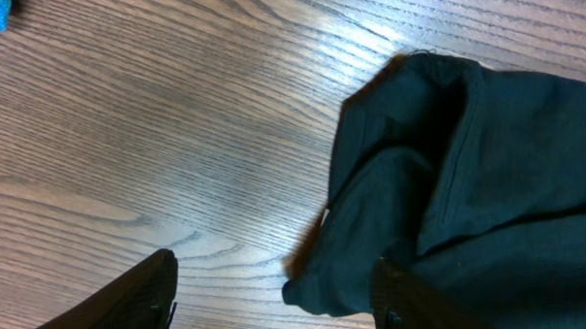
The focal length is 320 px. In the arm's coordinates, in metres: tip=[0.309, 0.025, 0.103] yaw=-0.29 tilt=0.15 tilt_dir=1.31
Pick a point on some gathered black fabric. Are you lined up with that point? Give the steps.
Gathered black fabric: at (457, 180)
Going straight down, the gripper lands at: (275, 154)
Error right in the picture ≈ 0.110 m
Error up in the picture ≈ -0.010 m
Picture right, in the arm's axes = (cos(yaw), sin(yaw)) = (cos(-0.29), sin(-0.29)) = (0.958, -0.286)
Picture up, in the arm's axes = (-sin(yaw), cos(yaw)) = (0.286, 0.958)
Move = error right × picture right + error up × picture up = 0.110 × (0.958, -0.286) + (-0.010) × (0.286, 0.958) = (0.103, -0.041) m
Target = tip + move = (0.309, 0.025) + (0.103, -0.041) = (0.412, -0.016) m
Length of the move = √(0.103² + (-0.041)²) = 0.111 m
Lined up (within 0.02 m)? 0.111 ≥ 0.02, so no
